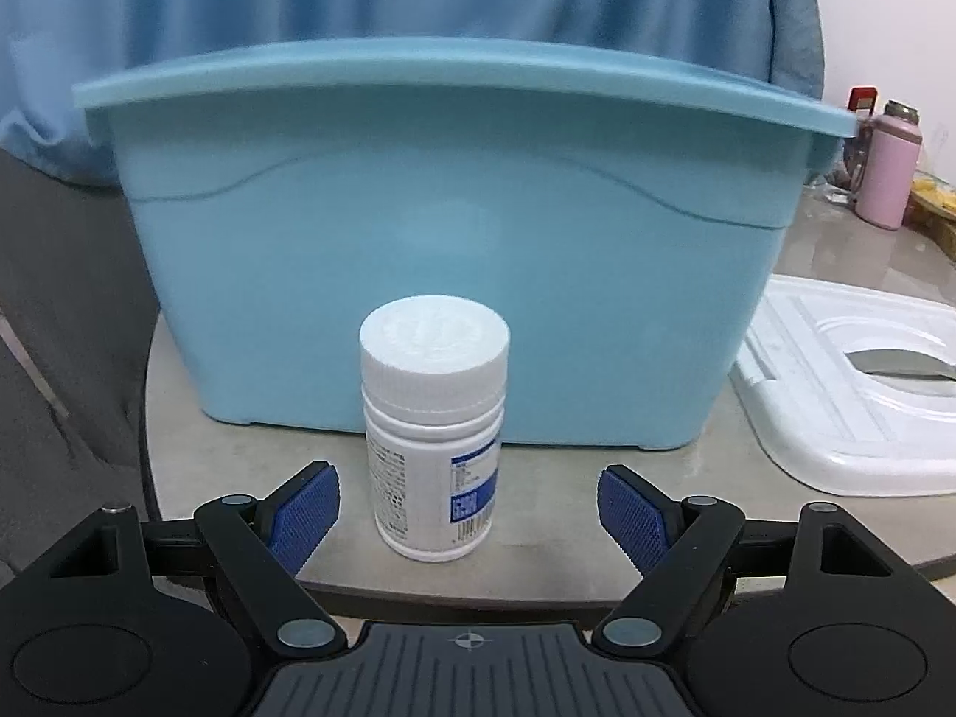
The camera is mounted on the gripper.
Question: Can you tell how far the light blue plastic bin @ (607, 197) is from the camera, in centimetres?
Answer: approximately 18.0 centimetres

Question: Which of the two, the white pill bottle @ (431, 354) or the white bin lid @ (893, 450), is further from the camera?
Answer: the white bin lid

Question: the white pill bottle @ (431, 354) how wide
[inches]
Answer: approximately 1.7 inches

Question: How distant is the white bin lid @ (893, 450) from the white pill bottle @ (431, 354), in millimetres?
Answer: approximately 260 millimetres

